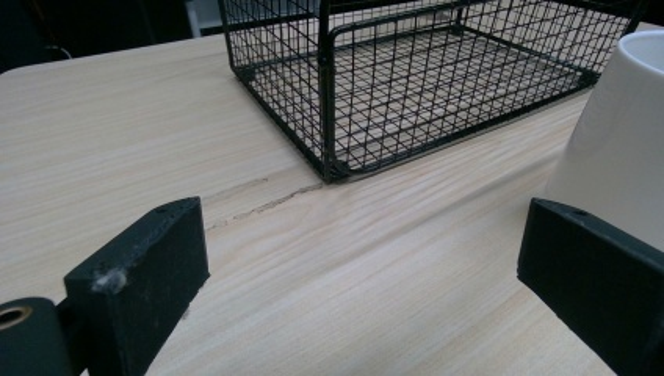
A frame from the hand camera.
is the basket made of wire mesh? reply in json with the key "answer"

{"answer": "yes"}

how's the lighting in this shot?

soft and a bit dim

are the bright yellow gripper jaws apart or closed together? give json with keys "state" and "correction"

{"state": "apart", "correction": "the jaws are dark, not bright yellow"}

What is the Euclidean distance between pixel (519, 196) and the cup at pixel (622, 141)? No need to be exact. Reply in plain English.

roughly 0.09 metres

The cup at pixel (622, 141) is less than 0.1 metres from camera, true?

no

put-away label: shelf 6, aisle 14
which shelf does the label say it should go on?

shelf 6

